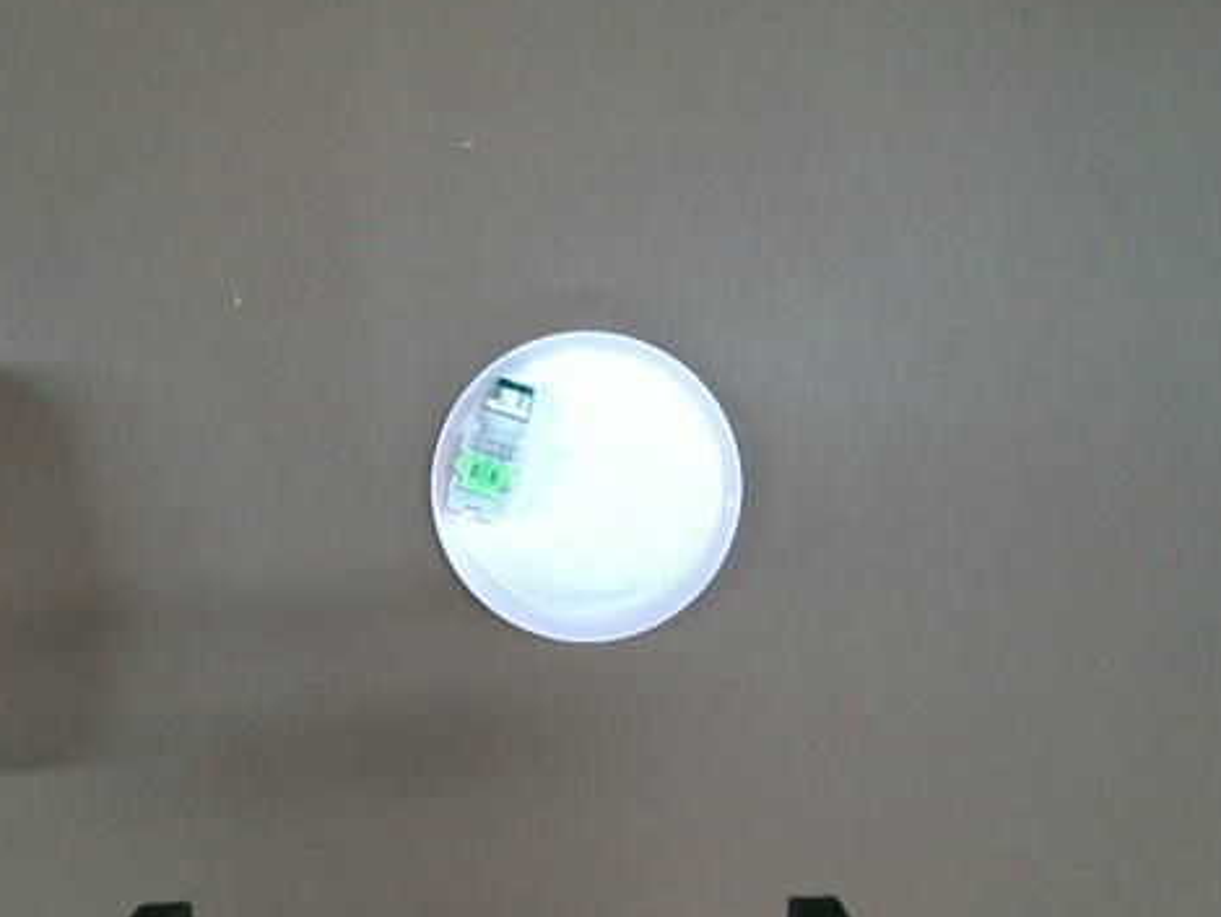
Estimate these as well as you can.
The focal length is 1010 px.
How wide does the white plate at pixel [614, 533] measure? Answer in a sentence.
That'd be about 18.5 cm.

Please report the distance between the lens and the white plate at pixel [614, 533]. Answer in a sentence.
It's 61.4 cm away.

